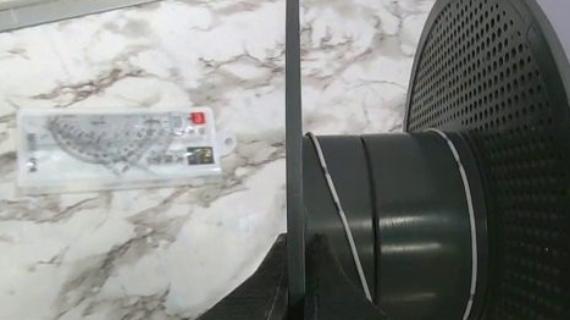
Query: Is the black two-flanged spool located at (471, 211) down or up from the dark grey perforated spool located at (492, 81), going by the image?
A. down
B. up
Result: A
Query: When the dark grey perforated spool located at (492, 81) is the comparison point, does the white protractor pack located at (86, 148) sit closer to the camera or farther from it?
A. farther
B. closer
Result: A
Query: Which direction, right or left, gets the white protractor pack located at (86, 148) over to the black two-flanged spool located at (471, 211)?
A. left
B. right
Result: B
